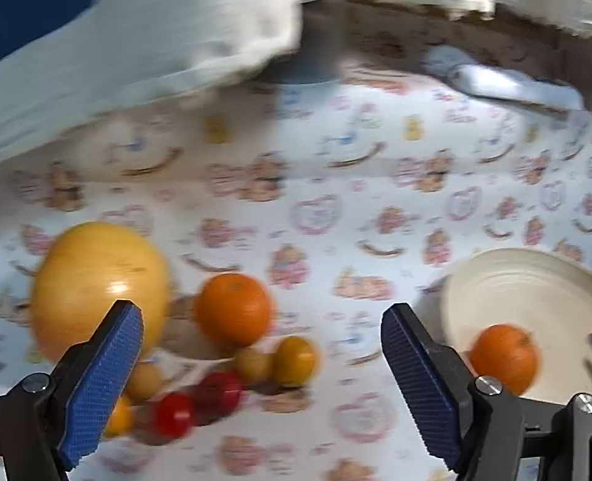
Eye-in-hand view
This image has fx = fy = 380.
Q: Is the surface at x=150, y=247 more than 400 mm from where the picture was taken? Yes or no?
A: No
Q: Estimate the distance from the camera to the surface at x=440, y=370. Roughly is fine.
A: 83 mm
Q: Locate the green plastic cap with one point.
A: I can't spot any green plastic cap.
